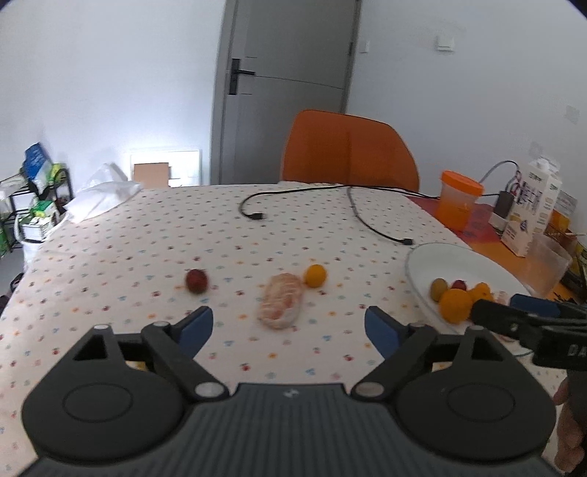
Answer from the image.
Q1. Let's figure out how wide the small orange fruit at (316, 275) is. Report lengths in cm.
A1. 2.6 cm

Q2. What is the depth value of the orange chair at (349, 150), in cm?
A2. 82.0 cm

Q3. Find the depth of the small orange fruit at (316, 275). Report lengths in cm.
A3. 29.2 cm

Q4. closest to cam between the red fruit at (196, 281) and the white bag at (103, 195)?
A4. the red fruit

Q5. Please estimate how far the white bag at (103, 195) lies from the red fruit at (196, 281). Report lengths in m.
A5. 0.273 m

